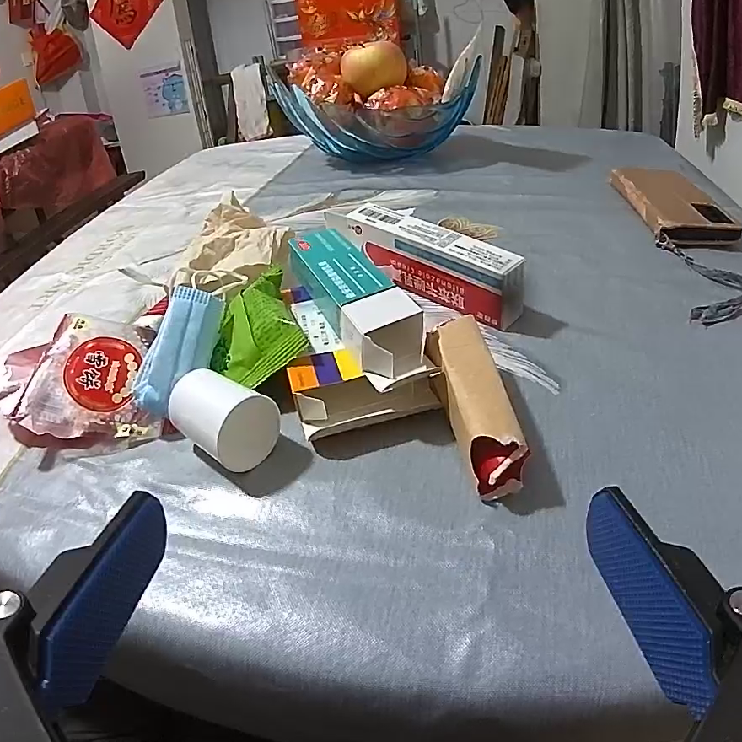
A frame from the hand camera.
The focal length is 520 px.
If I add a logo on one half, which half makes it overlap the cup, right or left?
left
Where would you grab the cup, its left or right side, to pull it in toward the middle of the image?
right
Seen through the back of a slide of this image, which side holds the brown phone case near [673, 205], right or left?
left
